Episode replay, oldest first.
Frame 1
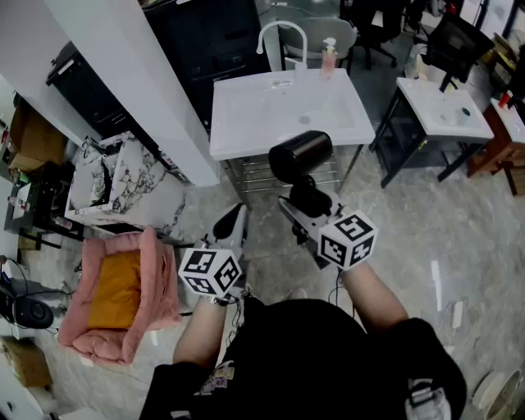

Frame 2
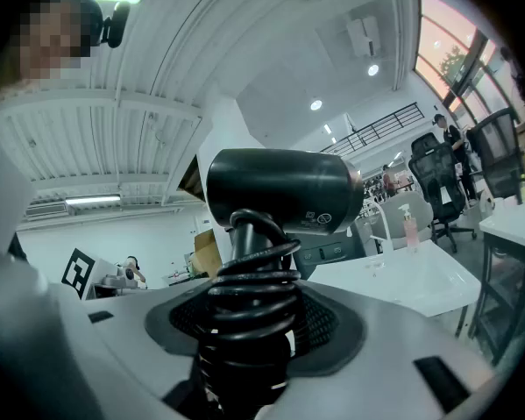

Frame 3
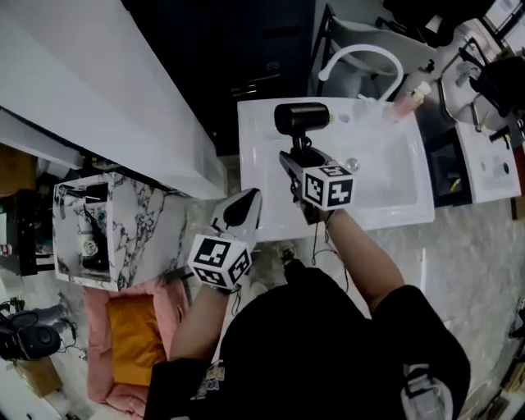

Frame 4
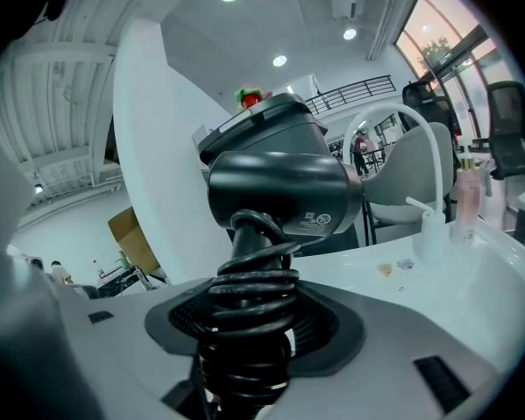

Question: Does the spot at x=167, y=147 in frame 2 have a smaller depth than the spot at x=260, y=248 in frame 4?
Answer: No.

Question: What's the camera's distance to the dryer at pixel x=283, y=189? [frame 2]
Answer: About 0.10 m.

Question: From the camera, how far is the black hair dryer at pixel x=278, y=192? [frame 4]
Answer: About 0.10 m.

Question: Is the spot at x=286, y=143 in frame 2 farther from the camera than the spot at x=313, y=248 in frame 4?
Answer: Yes.

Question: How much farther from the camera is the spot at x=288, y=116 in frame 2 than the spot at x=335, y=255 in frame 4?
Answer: 4.30 m.

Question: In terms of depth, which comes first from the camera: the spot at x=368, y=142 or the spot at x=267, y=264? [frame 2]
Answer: The spot at x=267, y=264.

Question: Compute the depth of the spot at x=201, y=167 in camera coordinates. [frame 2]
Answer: About 1.91 m.

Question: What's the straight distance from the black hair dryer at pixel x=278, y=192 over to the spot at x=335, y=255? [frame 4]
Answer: About 0.35 m.

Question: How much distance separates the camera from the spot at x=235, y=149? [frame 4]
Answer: About 0.50 m.

